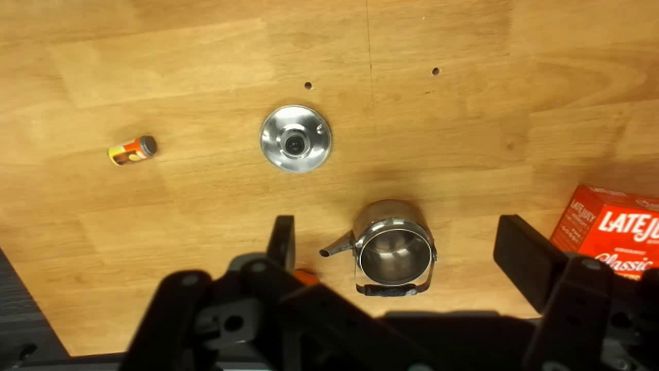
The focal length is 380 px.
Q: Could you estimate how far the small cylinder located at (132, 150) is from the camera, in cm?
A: 49.2
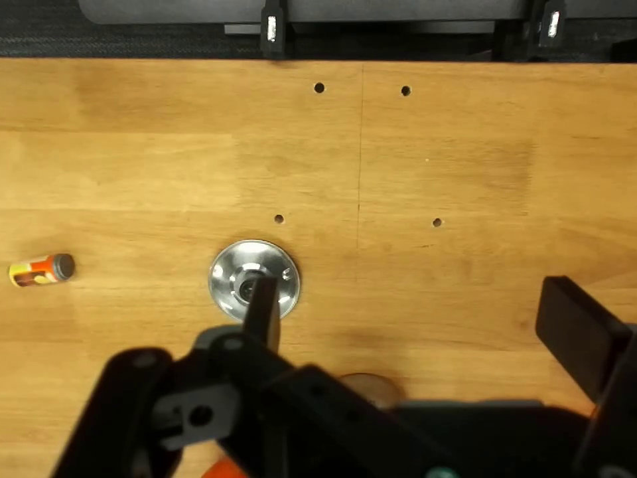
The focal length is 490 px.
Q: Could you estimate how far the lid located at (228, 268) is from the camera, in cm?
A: 49.9
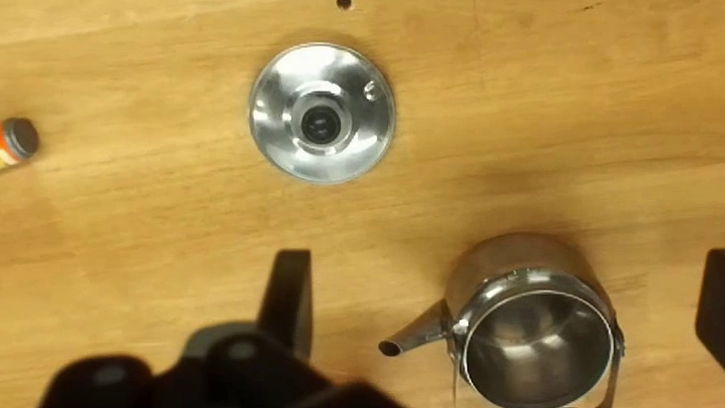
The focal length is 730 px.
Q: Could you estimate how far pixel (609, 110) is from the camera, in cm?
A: 47.8
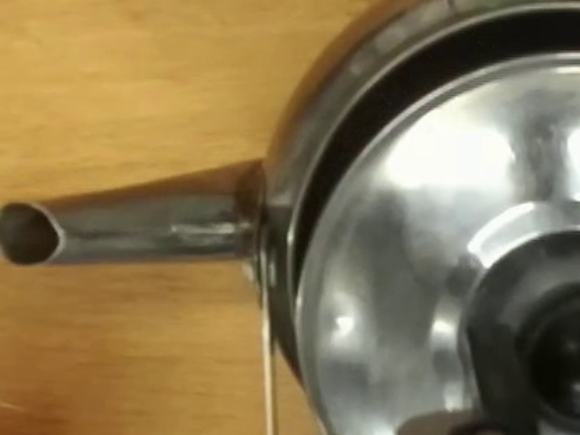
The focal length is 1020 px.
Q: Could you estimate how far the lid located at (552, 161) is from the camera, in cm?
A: 16.4
